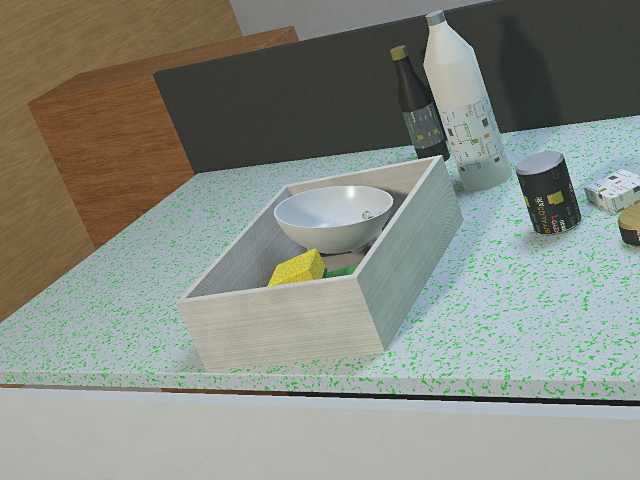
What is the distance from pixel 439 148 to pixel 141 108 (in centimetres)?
110.5

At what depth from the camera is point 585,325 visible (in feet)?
4.772

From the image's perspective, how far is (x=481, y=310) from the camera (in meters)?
1.589

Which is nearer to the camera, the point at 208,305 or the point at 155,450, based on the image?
the point at 155,450

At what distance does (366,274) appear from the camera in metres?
1.562

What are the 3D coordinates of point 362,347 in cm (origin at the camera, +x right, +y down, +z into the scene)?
(5.9, 14.9, 158.8)

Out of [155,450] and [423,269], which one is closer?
[155,450]

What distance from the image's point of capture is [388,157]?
91.49 inches

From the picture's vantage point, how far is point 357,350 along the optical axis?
62.73 inches

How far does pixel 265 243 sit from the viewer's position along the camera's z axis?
1.899m

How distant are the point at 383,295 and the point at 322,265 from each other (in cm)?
15.7

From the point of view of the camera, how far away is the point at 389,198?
1.842 m

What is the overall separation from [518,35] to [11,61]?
2704mm

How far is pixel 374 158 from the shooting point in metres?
2.349

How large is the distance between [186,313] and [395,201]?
0.434 m

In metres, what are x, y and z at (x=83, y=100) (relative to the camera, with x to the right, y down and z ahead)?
(-0.642, -0.378, 3.117)

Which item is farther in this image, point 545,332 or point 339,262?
point 339,262
